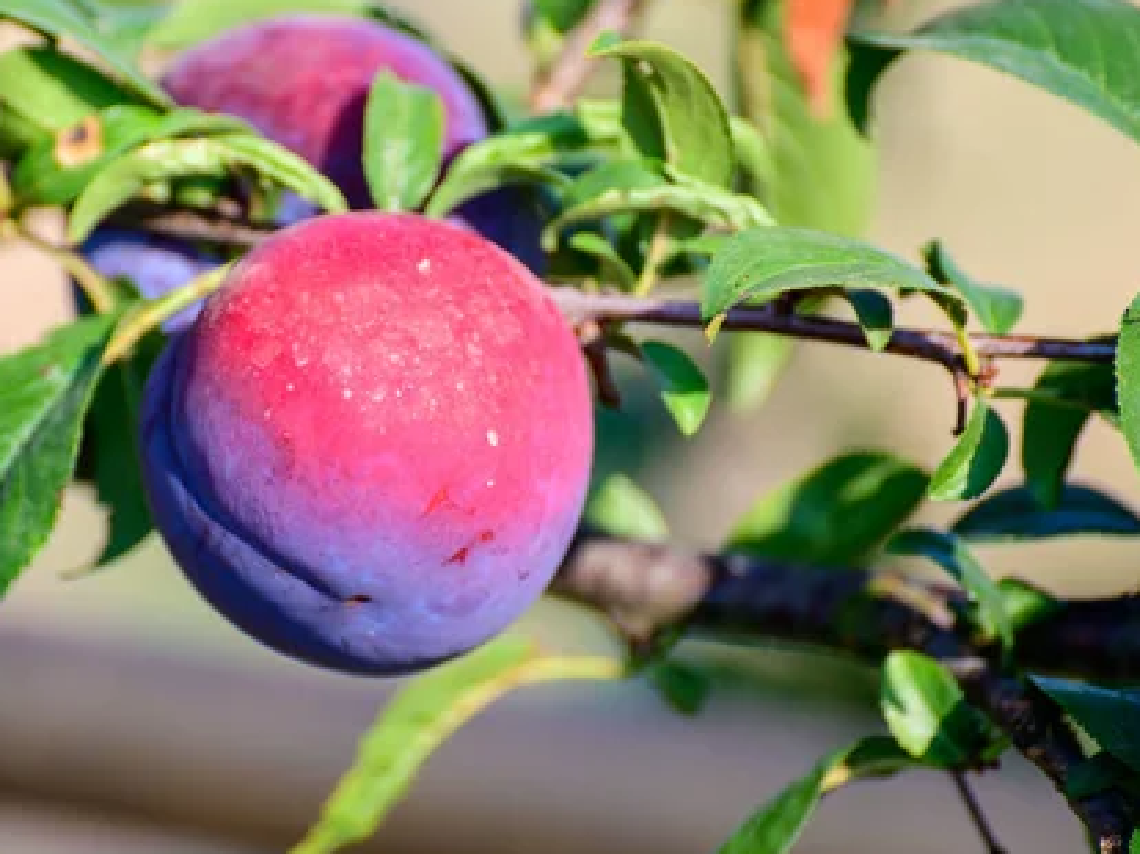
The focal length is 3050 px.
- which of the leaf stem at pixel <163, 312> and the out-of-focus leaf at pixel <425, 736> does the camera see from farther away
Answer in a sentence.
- The out-of-focus leaf is more distant.
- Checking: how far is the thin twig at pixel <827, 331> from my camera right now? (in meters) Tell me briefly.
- 0.325 m from the camera.
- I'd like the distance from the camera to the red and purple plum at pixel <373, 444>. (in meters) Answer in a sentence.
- It's about 0.312 m away.
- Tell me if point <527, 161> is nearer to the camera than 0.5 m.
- Yes
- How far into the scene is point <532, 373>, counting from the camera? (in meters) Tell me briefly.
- 0.318 m or so.
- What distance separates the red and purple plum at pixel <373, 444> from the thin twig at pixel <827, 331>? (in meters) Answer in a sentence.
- It comes to 0.051 m.
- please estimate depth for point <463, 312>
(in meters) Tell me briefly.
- 0.316 m from the camera.
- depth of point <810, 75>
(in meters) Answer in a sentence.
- The depth is 0.439 m.
